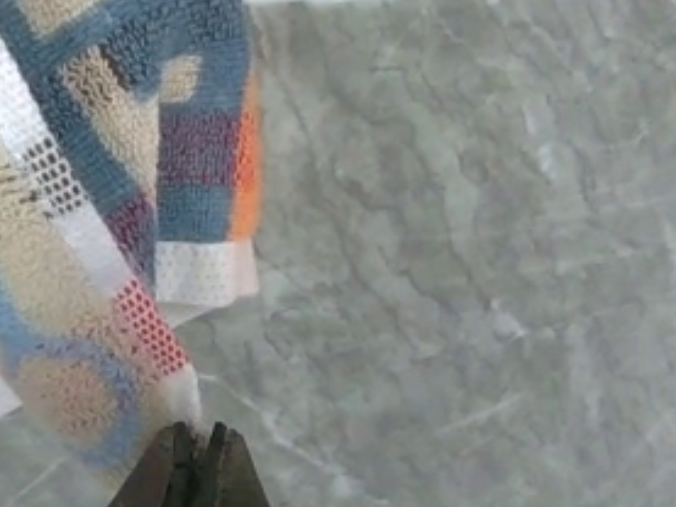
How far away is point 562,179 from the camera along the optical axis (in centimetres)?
27.1

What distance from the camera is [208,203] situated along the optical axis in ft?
0.720

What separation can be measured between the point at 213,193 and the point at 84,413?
7.4 cm

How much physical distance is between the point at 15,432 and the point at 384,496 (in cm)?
11.3

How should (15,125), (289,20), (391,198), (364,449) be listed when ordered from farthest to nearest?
(364,449)
(391,198)
(289,20)
(15,125)

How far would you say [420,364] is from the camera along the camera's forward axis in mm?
272

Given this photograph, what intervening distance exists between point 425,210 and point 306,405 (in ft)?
0.201

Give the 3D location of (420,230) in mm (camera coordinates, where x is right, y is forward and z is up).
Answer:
(21, 257, 6)

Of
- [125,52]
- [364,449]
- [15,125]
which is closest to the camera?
[15,125]

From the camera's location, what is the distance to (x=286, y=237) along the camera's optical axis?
0.788 feet

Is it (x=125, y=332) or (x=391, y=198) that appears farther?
(x=391, y=198)

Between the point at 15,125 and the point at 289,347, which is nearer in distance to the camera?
the point at 15,125

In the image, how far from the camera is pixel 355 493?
0.914 ft

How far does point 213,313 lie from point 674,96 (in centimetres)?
14.1

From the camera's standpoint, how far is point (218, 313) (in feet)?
0.784

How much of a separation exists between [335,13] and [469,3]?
0.116 feet

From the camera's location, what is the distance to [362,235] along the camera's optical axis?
9.81 inches

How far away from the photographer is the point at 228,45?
0.686ft

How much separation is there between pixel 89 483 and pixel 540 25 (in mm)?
163

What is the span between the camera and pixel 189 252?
22.2 cm

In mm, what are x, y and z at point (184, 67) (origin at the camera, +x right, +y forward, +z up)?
(-33, 204, 39)

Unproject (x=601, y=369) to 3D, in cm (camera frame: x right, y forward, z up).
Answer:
(8.0, 30.3, -3.6)

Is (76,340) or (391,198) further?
(391,198)
